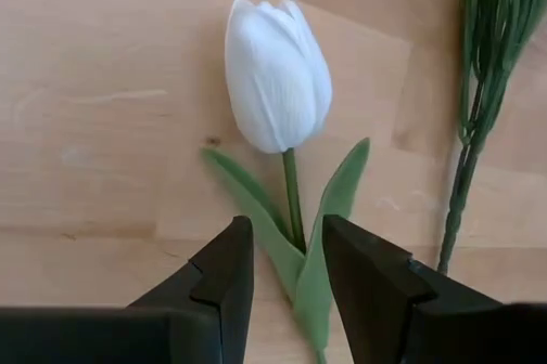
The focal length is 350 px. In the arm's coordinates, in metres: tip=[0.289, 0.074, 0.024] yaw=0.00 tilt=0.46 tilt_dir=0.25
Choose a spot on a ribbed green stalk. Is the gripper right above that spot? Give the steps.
Ribbed green stalk: pixel (474, 126)
Spot straight below the gripper: (245, 203)
Gap right in the image ≈ 0.123 m
Gap up in the image ≈ 0.026 m
Image right, in the arm's axes = (cos(yaw), sin(yaw)) = (cos(0.00), sin(0.00)) = (1.000, 0.000)
Image up, in the arm's axes = (-sin(yaw), cos(yaw)) = (0.000, 1.000)
Move = gap right × image right + gap up × image up = 0.123 × (1.000, 0.000) + 0.026 × (0.000, 1.000) = (0.123, 0.026) m
Goal = tip + move = (0.289, 0.074) + (0.123, 0.026) = (0.412, 0.100) m
Length of the move = √(0.123² + 0.026²) = 0.126 m
Lined up (within 0.02 m)? 0.126 ≥ 0.02, so no
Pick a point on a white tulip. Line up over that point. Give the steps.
White tulip: pixel (277, 77)
Spot straight below the gripper: (245, 203)
Gap right in the image ≈ 0.004 m
Gap up in the image ≈ 0.048 m
Image right, in the arm's axes = (cos(yaw), sin(yaw)) = (cos(0.00), sin(0.00)) = (1.000, 0.000)
Image up, in the arm's axes = (-sin(yaw), cos(yaw)) = (0.000, 1.000)
Move = gap right × image right + gap up × image up = 0.004 × (1.000, 0.000) + 0.048 × (0.000, 1.000) = (0.004, 0.048) m
Goal = tip + move = (0.289, 0.074) + (0.004, 0.048) = (0.293, 0.122) m
Length of the move = √(0.004² + 0.048²) = 0.048 m
Lined up to begin with (within 0.02 m)? 0.048 ≥ 0.02, so no
